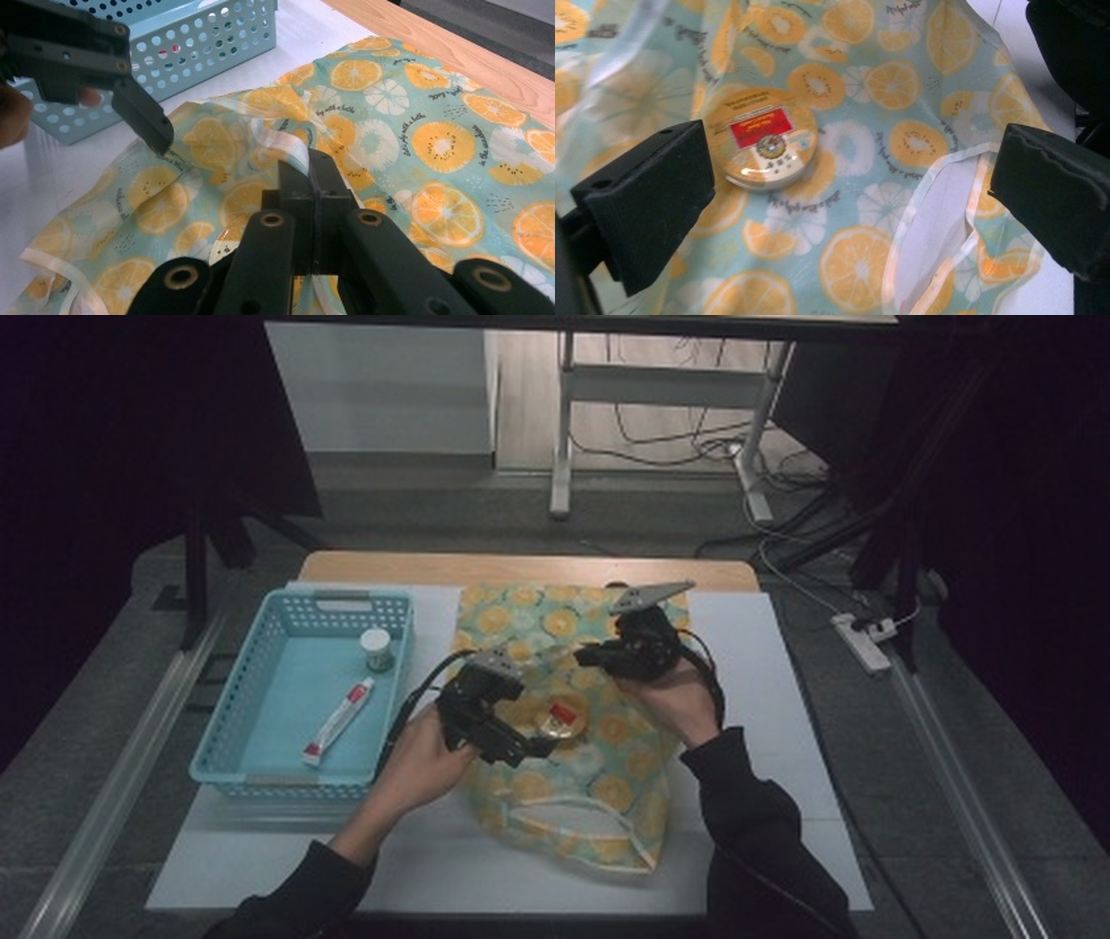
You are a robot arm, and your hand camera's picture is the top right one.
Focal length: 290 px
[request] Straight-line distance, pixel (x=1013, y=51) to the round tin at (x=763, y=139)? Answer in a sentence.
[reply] The 3D distance between pixel (x=1013, y=51) and the round tin at (x=763, y=139) comes to 29.3cm.
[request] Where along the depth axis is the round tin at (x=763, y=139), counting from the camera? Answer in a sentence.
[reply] The image puts the round tin at (x=763, y=139) at a depth of 17.7cm.
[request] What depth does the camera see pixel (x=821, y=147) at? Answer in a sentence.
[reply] The camera's distance to pixel (x=821, y=147) comes out to 20.9cm.
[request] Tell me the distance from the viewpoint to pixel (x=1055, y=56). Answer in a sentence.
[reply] The z-distance from the camera to pixel (x=1055, y=56) is 25.2cm.
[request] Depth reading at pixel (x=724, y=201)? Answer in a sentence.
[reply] The distance between the lens and pixel (x=724, y=201) is 17.9cm.
